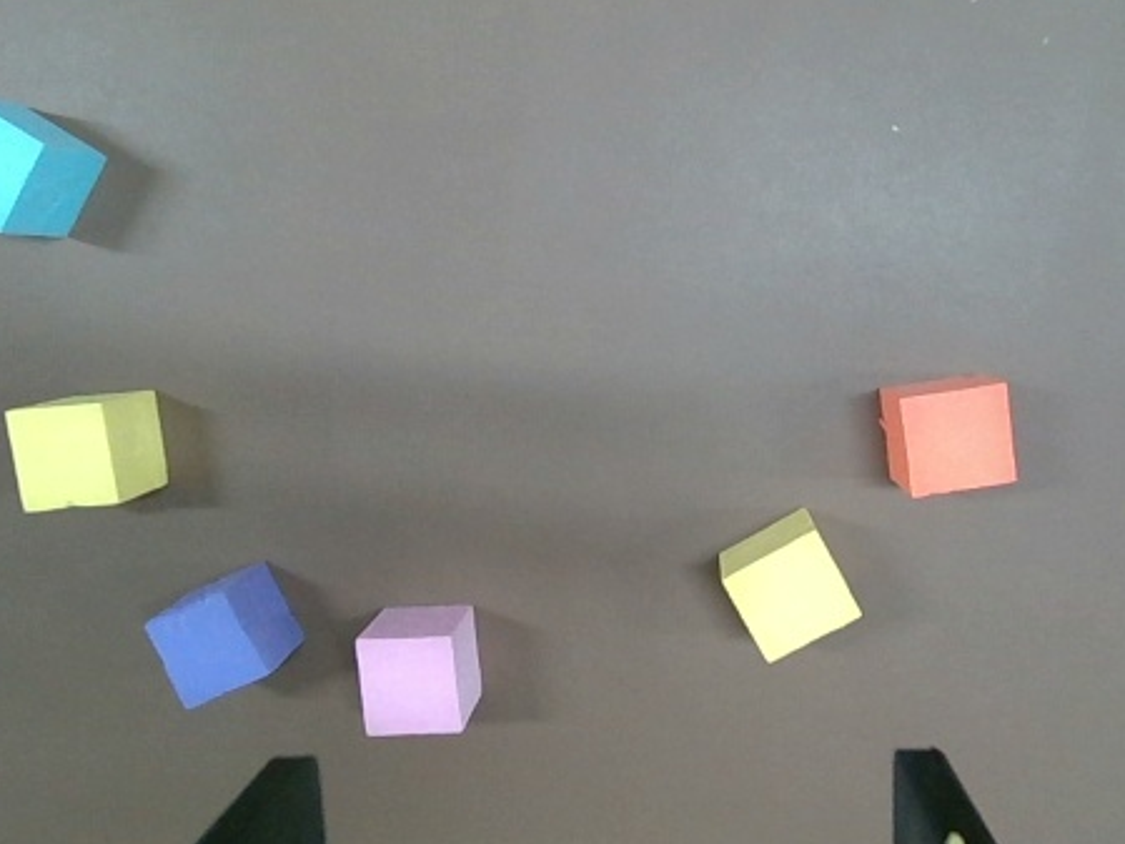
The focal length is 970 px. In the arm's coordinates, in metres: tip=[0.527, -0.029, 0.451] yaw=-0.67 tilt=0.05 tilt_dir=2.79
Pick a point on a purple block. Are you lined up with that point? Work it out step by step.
Purple block: pixel (414, 652)
Going straight down, the gripper lands at: (684, 412)
Gap right in the picture ≈ -0.160 m
Gap up in the picture ≈ -0.136 m
Picture right, in the arm's axes = (cos(yaw), sin(yaw)) = (cos(-0.67), sin(-0.67)) = (0.784, -0.621)
Picture up, in the arm's axes = (-sin(yaw), cos(yaw)) = (0.621, 0.784)
Move = gap right × picture right + gap up × picture up = -0.160 × (0.784, -0.621) + (-0.136) × (0.621, 0.784) = (-0.210, -0.007) m
Goal = tip + move = (0.527, -0.029) + (-0.210, -0.007) = (0.317, -0.036) m
Distance to move = √((-0.210)² + (-0.007)²) = 0.210 m
Lined up (within 0.02 m)? 0.210 ≥ 0.02, so no
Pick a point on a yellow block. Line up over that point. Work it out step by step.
Yellow block: pixel (788, 589)
Going straight down, the gripper lands at: (684, 412)
Gap right in the picture ≈ 0.061 m
Gap up in the picture ≈ -0.097 m
Picture right, in the arm's axes = (cos(yaw), sin(yaw)) = (cos(-0.67), sin(-0.67)) = (0.784, -0.621)
Picture up, in the arm's axes = (-sin(yaw), cos(yaw)) = (0.621, 0.784)
Move = gap right × picture right + gap up × picture up = 0.061 × (0.784, -0.621) + (-0.097) × (0.621, 0.784) = (-0.012, -0.114) m
Goal = tip + move = (0.527, -0.029) + (-0.012, -0.114) = (0.515, -0.143) m
Distance to move = √((-0.012)² + (-0.114)²) = 0.115 m
Lined up already (within 0.02 m)? 0.115 ≥ 0.02, so no
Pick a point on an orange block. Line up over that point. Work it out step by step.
Orange block: pixel (950, 427)
Going straight down, the gripper lands at: (684, 412)
Gap right in the picture ≈ 0.153 m
Gap up in the picture ≈ -0.001 m
Picture right, in the arm's axes = (cos(yaw), sin(yaw)) = (cos(-0.67), sin(-0.67)) = (0.784, -0.621)
Picture up, in the arm's axes = (-sin(yaw), cos(yaw)) = (0.621, 0.784)
Move = gap right × picture right + gap up × picture up = 0.153 × (0.784, -0.621) + (-0.001) × (0.621, 0.784) = (0.119, -0.096) m
Goal = tip + move = (0.527, -0.029) + (0.119, -0.096) = (0.646, -0.125) m
Distance to move = √(0.119² + (-0.096)²) = 0.153 m
Lined up already (within 0.02 m)? 0.153 ≥ 0.02, so no
